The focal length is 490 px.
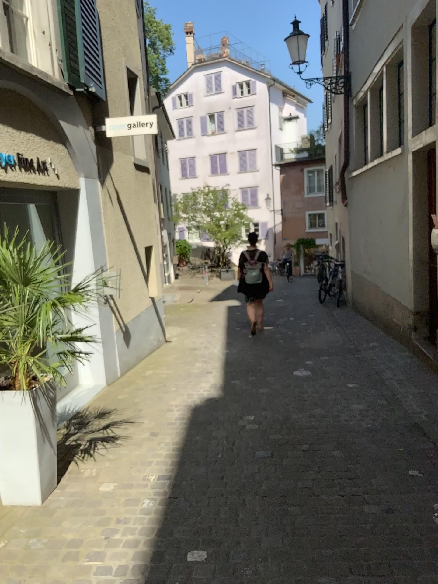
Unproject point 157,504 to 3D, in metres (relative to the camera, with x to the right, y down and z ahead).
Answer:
(-0.35, 1.21, 2.78)

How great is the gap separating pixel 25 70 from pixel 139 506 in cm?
327

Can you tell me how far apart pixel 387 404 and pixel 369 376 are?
0.78m

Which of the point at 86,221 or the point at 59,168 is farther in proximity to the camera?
the point at 86,221

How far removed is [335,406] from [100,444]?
1972 mm

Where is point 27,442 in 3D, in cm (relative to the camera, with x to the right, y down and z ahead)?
(-110, 87, 280)

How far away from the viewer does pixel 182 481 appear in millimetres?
3031

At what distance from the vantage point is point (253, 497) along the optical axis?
2.81 meters

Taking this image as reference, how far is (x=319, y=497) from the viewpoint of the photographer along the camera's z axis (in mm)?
2770

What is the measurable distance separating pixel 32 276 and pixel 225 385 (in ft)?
8.74

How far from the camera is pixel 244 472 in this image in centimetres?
311

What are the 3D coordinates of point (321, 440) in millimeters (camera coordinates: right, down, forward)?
(734, 1082, 3533)

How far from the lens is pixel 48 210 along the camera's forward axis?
478 cm

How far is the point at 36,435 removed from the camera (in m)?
2.81

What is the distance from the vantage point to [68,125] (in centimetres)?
462

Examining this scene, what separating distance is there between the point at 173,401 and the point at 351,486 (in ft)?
6.82

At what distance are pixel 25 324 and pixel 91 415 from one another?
5.07 ft

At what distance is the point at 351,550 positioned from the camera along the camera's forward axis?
230cm

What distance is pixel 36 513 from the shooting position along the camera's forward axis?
109 inches
